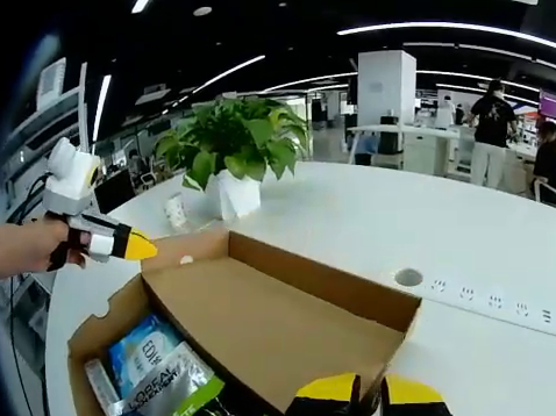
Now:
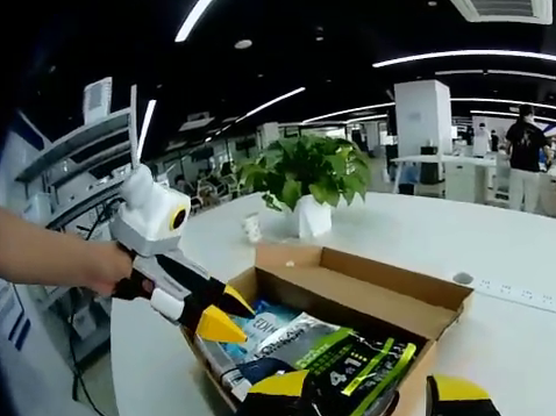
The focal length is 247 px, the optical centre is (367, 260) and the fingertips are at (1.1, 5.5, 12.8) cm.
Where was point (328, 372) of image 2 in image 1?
out of view
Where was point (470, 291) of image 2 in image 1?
[419, 301]
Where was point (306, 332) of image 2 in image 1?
[177, 380]
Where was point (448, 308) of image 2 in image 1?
[389, 326]
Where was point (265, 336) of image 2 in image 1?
[147, 371]
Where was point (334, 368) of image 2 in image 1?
out of view
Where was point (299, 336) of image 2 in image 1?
[170, 384]
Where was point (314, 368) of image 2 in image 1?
out of view
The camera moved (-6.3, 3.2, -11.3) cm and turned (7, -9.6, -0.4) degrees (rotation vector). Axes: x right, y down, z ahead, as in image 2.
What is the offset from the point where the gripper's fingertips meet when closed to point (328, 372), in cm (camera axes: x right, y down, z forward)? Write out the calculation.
Same point in image 1: out of view, so can't triangulate
Depth ≈ 19.8 cm
Right of the camera ≈ -3.5 cm
Down from the camera ≈ 9.8 cm
From the fingertips = (right, down, depth) - fingertips = (-3.5, 9.8, 19.8) - (1.1, 5.5, 12.8) = (-4.6, 4.3, 7.0) cm
Would closing now pinch that exact spot? no
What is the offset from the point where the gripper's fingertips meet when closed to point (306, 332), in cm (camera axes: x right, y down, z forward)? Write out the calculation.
Same point in image 1: (177, 380)
Lens distortion: too large to triangulate
Depth ≈ 26.7 cm
Right of the camera ≈ -7.0 cm
Down from the camera ≈ 8.3 cm
From the fingertips = (right, down, depth) - fingertips = (-7.0, 8.3, 26.7) - (1.1, 5.5, 12.8) = (-8.1, 2.8, 13.9) cm
Would closing now pinch that exact spot? no
